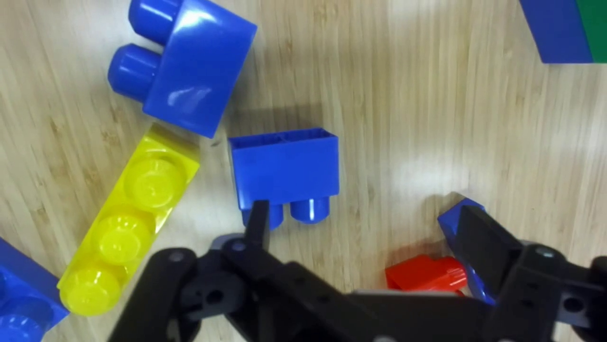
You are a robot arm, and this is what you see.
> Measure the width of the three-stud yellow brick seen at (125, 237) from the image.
3.2 centimeters
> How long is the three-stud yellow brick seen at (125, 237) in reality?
9.7 centimeters
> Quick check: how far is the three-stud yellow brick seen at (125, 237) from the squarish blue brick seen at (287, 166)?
8.8 centimeters
